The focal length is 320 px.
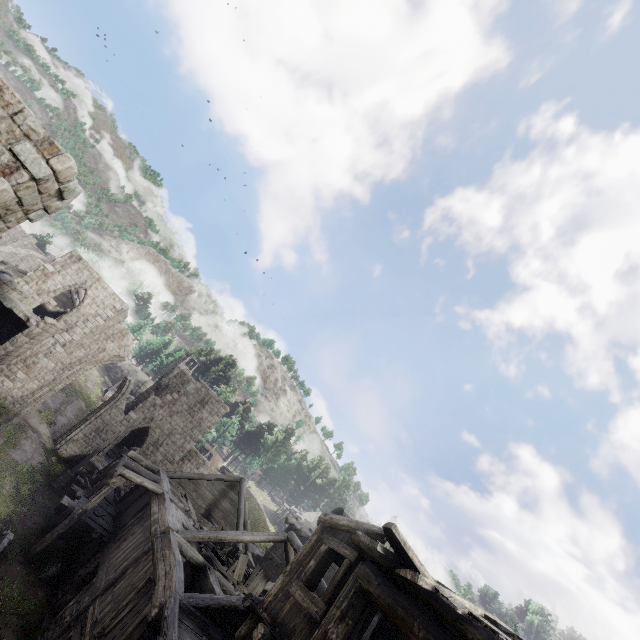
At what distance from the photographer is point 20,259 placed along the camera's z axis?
2003 inches

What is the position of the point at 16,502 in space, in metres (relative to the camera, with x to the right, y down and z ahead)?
(-16.06, 9.66, 16.94)

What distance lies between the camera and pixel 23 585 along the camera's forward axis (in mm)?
12703

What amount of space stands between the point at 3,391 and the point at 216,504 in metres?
17.4

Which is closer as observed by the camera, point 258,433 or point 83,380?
point 83,380

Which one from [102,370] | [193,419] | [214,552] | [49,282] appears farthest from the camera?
[102,370]

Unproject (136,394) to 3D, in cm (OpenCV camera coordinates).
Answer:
(-3222, 1308, 5619)

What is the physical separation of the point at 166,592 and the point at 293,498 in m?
78.7

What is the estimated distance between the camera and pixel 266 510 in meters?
62.0

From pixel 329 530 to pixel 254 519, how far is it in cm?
3855

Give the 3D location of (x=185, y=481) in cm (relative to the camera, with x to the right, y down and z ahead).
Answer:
(-938, 1127, 2233)

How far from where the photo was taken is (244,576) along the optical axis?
1662cm

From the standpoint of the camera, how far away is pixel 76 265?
26.1 metres

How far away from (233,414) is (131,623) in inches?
2771

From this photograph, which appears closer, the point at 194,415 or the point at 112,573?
the point at 112,573

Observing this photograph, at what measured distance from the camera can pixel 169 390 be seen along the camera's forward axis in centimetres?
3394

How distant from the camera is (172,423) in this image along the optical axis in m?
28.8

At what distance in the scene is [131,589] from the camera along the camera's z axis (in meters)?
11.3

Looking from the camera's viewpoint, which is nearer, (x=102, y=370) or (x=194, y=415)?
(x=194, y=415)

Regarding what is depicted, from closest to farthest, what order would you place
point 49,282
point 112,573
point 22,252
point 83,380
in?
1. point 112,573
2. point 49,282
3. point 83,380
4. point 22,252

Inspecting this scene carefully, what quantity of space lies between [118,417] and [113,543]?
13274 mm

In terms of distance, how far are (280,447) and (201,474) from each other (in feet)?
146

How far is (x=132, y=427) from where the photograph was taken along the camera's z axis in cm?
2709
